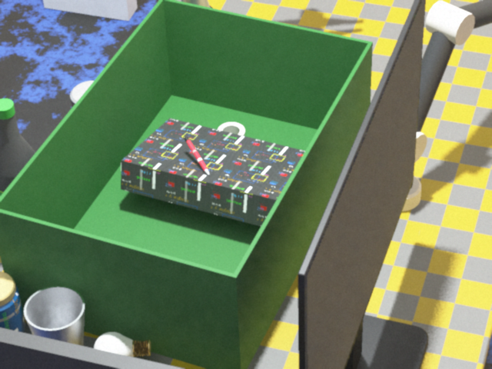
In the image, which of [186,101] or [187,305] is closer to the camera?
[187,305]

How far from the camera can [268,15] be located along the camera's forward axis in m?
2.723

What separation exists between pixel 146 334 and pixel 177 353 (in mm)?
55

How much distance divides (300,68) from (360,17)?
1.300 ft

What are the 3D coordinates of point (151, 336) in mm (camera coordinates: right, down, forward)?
(-145, 232, 2028)

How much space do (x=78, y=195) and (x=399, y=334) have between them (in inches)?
23.44

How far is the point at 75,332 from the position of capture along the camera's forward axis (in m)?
1.990

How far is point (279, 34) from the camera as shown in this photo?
2.331m

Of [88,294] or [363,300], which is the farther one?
[88,294]

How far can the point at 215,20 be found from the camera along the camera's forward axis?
7.769 feet

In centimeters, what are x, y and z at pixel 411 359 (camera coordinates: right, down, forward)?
(25.1, 26.5, 201.3)

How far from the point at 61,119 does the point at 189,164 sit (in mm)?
1334

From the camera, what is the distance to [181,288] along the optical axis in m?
1.925

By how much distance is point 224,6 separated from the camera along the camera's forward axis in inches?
108.38

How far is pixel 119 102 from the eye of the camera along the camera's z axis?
231.4 centimetres

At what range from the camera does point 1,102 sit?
2.045 metres

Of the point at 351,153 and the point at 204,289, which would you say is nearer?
the point at 351,153
